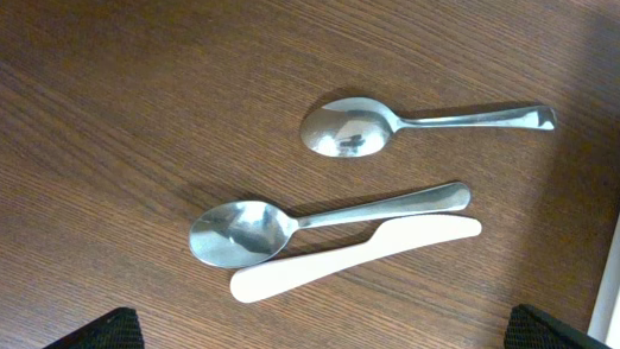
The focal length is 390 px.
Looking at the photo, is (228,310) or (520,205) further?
(520,205)

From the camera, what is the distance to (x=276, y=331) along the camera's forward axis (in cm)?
25.0

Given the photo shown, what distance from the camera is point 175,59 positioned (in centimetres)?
28.1

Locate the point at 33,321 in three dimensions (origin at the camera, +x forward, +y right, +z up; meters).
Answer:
(0.246, -0.174, -0.093)

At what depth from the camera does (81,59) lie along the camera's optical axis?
278 mm

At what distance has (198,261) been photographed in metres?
0.26

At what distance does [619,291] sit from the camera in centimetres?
21.3

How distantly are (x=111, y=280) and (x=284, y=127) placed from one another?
0.15 metres

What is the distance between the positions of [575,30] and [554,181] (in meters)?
0.13

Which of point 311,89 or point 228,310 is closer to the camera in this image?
point 228,310

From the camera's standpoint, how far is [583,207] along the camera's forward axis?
0.27m

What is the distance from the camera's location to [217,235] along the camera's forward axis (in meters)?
0.24

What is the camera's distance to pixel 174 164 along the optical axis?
0.27 metres

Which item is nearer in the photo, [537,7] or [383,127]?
[383,127]

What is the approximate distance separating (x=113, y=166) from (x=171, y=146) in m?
0.04

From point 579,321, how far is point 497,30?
0.736 ft

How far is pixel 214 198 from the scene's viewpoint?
26.4cm

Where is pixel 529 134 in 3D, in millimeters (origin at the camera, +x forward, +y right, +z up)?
(282, 164, 30)

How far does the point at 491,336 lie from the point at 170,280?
22.0 cm

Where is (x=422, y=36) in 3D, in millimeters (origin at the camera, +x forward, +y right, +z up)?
(293, 85, 105)

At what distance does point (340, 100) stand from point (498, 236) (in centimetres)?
15.0
